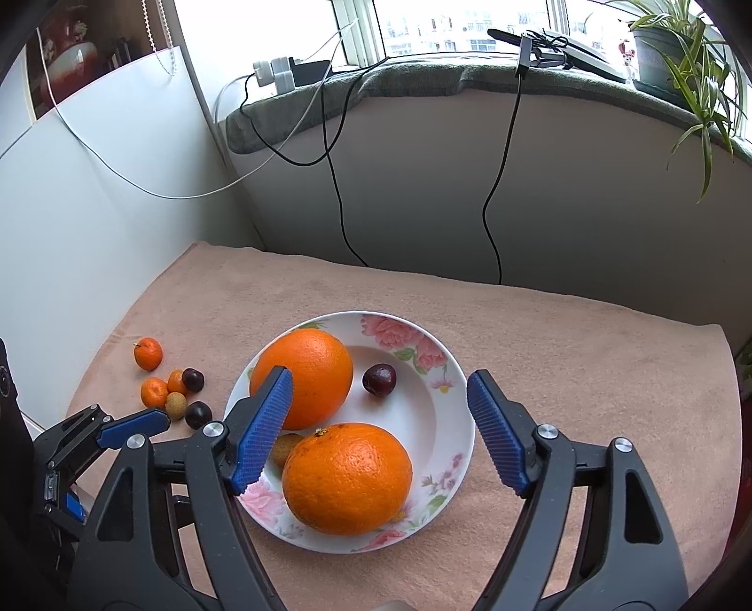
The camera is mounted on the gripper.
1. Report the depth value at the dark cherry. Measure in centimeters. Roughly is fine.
20 centimetres.
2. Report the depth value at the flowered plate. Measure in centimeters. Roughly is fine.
17 centimetres.
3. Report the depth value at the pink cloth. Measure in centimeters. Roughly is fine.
19 centimetres.
